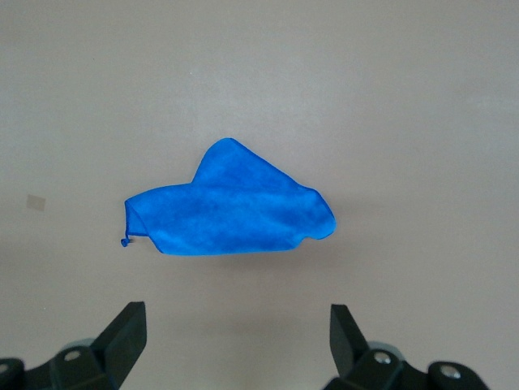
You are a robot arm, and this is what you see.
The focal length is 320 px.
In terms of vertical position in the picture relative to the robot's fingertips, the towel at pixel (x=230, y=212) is further up.
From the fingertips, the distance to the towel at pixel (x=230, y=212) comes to 37.5cm.
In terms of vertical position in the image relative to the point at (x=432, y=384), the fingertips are further up.
